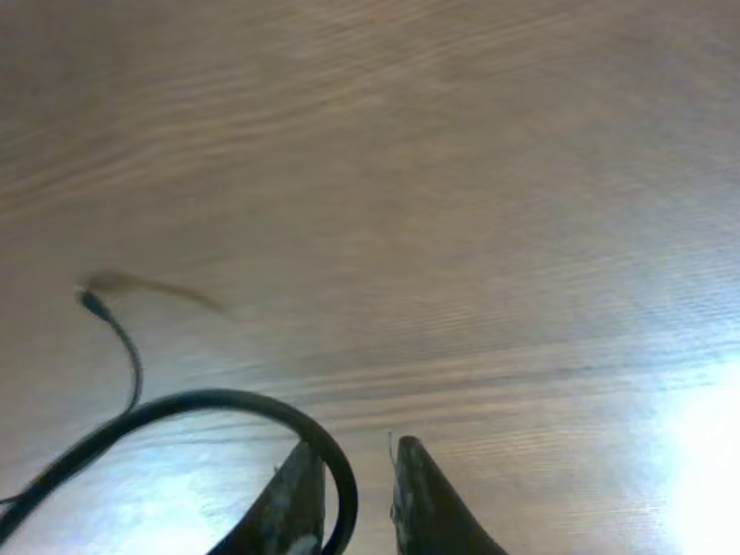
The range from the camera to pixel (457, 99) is 0.23 metres.
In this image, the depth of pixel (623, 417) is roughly 0.26 metres.
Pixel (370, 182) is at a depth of 0.25 metres.
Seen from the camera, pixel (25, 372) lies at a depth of 0.32 metres.
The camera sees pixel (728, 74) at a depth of 0.21 metres.
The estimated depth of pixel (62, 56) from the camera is 0.26 metres.
